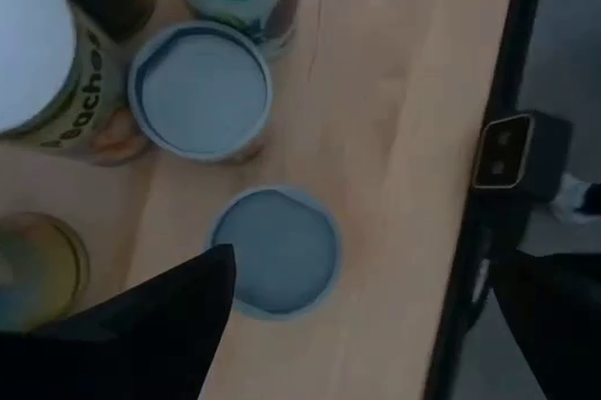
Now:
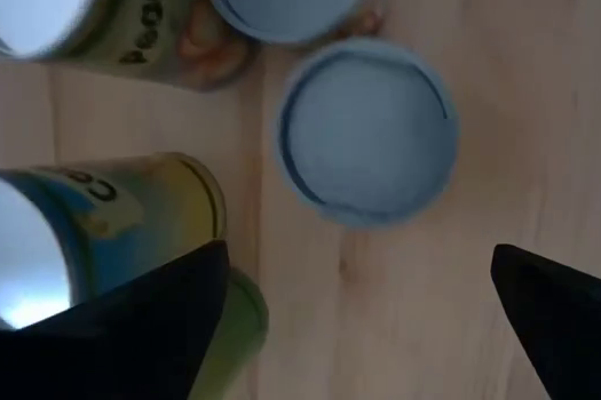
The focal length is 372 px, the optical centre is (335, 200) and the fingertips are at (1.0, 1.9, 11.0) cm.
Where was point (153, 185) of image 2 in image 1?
[25, 247]
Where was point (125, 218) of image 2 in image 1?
out of view
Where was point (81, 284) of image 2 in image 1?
out of view
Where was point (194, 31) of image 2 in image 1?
[109, 130]
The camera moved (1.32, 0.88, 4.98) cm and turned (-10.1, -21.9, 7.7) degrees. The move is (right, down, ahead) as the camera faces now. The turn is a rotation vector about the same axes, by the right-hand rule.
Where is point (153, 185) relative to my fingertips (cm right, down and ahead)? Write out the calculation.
Match in image 1: (25, 247)
Lens distortion: small
Without the rotation = (25, 247) rotated by (10.1, 21.9, -7.7) degrees = (220, 202)
Parallax in x = 220 - 153 = 67 px
Pixels from centre = 220 - 335 = -115 px
Depth = (focal length * move right - pixels from centre * move ahead) / parallax = (372 * 1.32 - (-115) * 4.98) / 67 = (491.04 - (-572.7)) / 67 = 1063.74 / 67 = 15.9 cm
Right of the camera = (x - centre x) * depth / focal length = (153 - 335) * 15.9 / 372 = -7.8 cm
Down from the camera = (y - centre y) * depth / focal length = (185 - 200) * 15.9 / 372 = -0.6 cm
Offset = (right, down, depth) - fingertips = (-7.8, -0.6, 15.9) - (1.0, 1.9, 11.0) = (-8.8, -2.5, 4.9) cm
Between the fingers? no
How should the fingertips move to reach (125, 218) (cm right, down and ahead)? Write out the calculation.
Match in image 1: out of view, so can't triangulate
Depth: about 14.5 cm
Right of the camera = (x - centre x) * depth / focal length = (125 - 335) * 14.5 / 372 = -8.2 cm
Down from the camera = (y - centre y) * depth / focal length = (218 - 200) * 14.5 / 372 = 0.7 cm
Offset = (right, down, depth) - fingertips = (-8.2, 0.7, 14.5) - (1.0, 1.9, 11.0) = (-9.2, -1.2, 3.5) cm
Between the fingers? no
